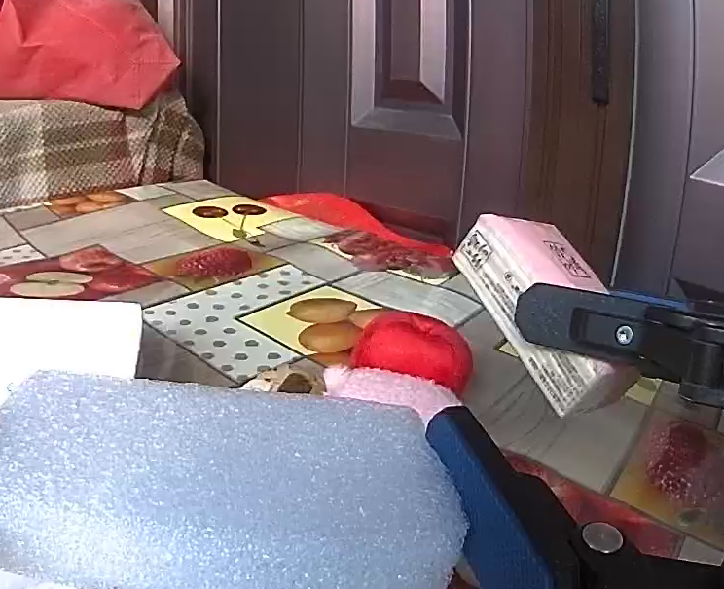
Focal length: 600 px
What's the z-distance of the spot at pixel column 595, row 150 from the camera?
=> 57.6 centimeters
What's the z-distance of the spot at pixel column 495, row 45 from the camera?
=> 74.6 centimeters
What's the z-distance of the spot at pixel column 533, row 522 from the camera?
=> 8.4 centimeters
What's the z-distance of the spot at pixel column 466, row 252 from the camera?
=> 21.5 centimeters
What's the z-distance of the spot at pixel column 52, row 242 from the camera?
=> 53.1 centimeters
